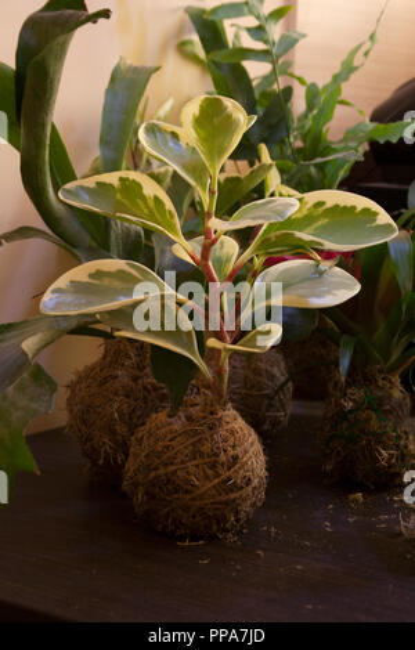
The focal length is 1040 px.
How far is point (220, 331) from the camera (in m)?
0.742
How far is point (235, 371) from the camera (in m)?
0.967
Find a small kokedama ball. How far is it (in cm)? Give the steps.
Position in the image: (197, 470)
Opposite edges: (123, 484), (264, 459)
Size in the image = √((264 − 123)² + (484 − 459)²) = 143 px
Physical size ≈ 10.4 cm
Distance = focal length × physical size ÷ size in the image = 1040 × 10.4 ÷ 143 = 75.6 cm
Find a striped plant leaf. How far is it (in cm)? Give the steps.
Position in the image: (101, 288)
Opposite edges: (42, 300), (159, 278)
Size in the image = √((159 − 42)² + (300 − 278)²) = 119 px
Physical size ≈ 8.0 cm
Distance = focal length × physical size ÷ size in the image = 1040 × 8.0 ÷ 119 = 69.9 cm
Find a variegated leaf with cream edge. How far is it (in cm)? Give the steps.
Position in the image: (328, 226)
Opposite edges: (251, 245), (389, 216)
Size in the image = √((389 − 251)² + (245 − 216)²) = 141 px
Physical size ≈ 9.8 cm
Distance = focal length × physical size ÷ size in the image = 1040 × 9.8 ÷ 141 = 72.3 cm
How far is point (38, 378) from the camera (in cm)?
69.9
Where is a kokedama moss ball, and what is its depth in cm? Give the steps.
Position in the image: (112, 405)
Opposite edges: (93, 475), (130, 340)
Size in the image = √((130 − 93)² + (475 − 340)²) = 140 px
Physical size ≈ 11.5 cm
Distance = focal length × physical size ÷ size in the image = 1040 × 11.5 ÷ 140 = 85.4 cm
